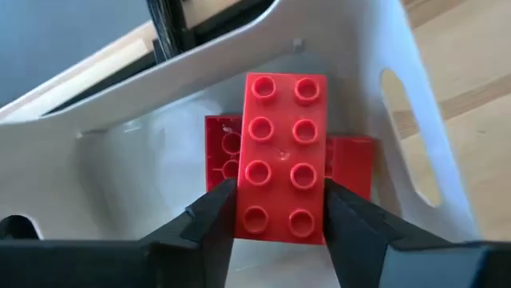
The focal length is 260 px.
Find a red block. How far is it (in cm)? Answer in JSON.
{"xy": [279, 208], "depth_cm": 9.6}
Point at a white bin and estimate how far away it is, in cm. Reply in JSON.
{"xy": [101, 162], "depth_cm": 18.2}
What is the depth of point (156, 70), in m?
0.118
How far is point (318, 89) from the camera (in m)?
0.101
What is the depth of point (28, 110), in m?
0.187
